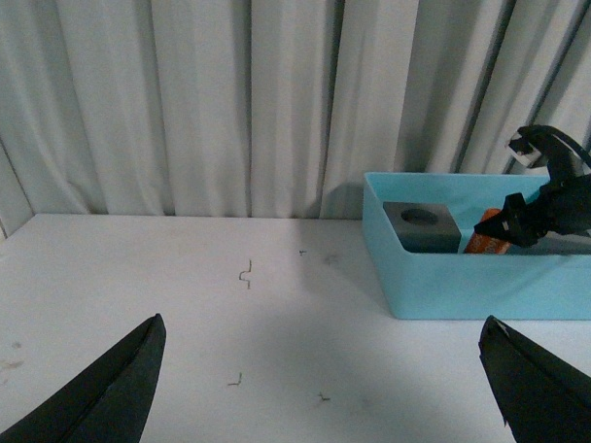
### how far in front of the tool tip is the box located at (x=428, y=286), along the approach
28 cm.

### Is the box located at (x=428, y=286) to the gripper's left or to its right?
Right.

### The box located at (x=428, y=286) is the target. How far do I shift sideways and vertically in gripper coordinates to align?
Right by 16 cm; down by 20 cm.

